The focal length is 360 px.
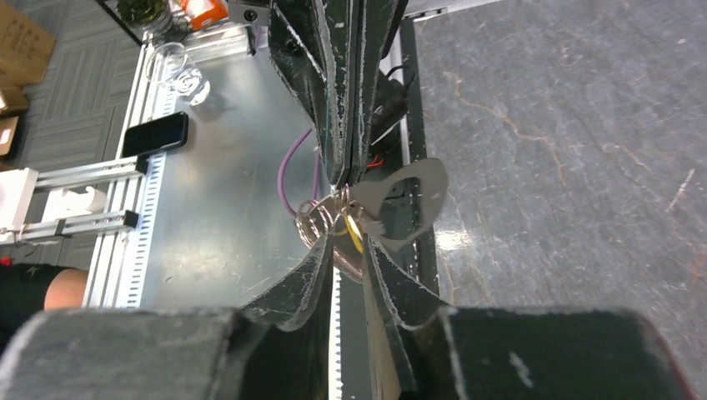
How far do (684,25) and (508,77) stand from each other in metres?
0.25

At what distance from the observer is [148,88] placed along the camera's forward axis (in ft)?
2.54

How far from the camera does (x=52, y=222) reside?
684mm

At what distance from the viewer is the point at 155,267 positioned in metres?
0.62

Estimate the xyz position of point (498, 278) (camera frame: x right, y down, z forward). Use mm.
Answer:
(195, 103, 475)

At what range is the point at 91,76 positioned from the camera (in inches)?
84.80

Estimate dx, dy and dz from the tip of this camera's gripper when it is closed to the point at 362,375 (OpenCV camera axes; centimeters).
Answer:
(1.6, 21.3, 32.3)

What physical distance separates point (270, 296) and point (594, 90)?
1.992 feet

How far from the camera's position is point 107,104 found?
79.73 inches

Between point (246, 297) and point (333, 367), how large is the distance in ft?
0.57

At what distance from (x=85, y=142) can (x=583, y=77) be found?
231.2 centimetres

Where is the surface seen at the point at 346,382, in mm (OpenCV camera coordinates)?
(-8, 242, 476)

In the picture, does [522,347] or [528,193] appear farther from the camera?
[528,193]

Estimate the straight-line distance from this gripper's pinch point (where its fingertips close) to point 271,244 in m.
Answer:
0.45

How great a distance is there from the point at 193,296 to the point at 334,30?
0.56m

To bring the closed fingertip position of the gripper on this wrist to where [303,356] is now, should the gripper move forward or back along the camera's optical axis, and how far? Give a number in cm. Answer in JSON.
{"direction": "back", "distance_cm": 9.2}

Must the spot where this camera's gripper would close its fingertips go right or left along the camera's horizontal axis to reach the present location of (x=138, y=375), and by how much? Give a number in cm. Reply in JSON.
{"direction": "left", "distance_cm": 1.6}

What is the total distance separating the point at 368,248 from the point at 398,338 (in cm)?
8.3

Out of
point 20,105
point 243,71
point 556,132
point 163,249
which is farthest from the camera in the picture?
point 20,105

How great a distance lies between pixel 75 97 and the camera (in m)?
2.13

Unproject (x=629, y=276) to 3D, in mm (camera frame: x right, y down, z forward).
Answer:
(342, 93, 438)

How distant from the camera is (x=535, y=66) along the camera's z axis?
0.56 m

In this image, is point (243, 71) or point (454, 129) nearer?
point (454, 129)

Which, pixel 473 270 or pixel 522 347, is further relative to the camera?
pixel 473 270

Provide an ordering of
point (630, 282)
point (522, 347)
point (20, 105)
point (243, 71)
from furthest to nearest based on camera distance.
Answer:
1. point (20, 105)
2. point (243, 71)
3. point (630, 282)
4. point (522, 347)

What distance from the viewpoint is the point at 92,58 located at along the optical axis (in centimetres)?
221.1

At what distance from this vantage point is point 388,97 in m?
0.45
